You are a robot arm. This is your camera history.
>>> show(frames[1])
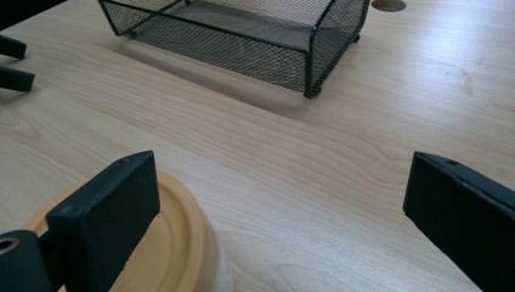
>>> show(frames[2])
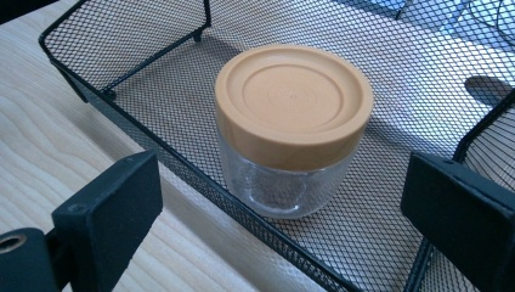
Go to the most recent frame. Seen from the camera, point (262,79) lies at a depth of 14.2 cm.
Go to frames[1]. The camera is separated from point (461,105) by 25.1 cm.
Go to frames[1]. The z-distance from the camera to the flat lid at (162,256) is 10.2 cm.
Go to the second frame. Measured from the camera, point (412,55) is 30.1 cm away.
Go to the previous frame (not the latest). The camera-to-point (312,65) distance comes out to 22.4 cm.
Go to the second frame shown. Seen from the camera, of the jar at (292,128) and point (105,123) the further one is point (105,123).
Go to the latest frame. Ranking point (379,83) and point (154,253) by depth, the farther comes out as point (379,83).
